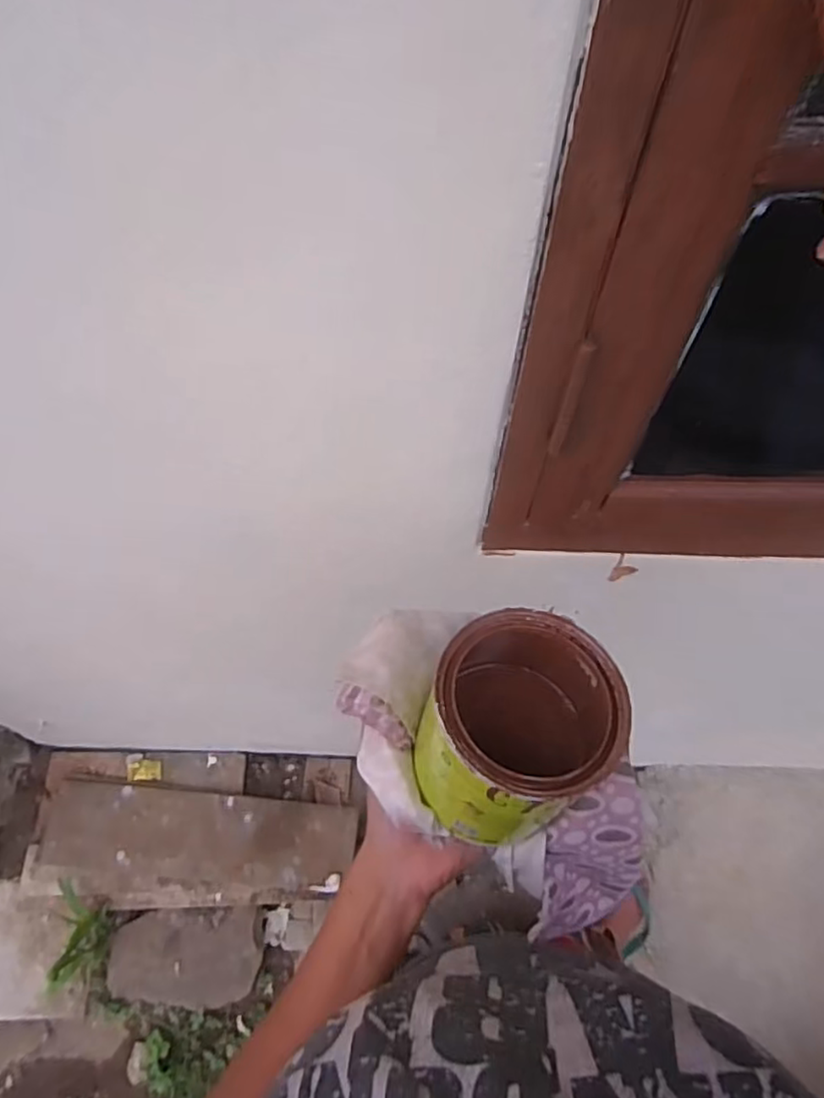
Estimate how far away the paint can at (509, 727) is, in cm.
38.7
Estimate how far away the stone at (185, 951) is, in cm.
123.1
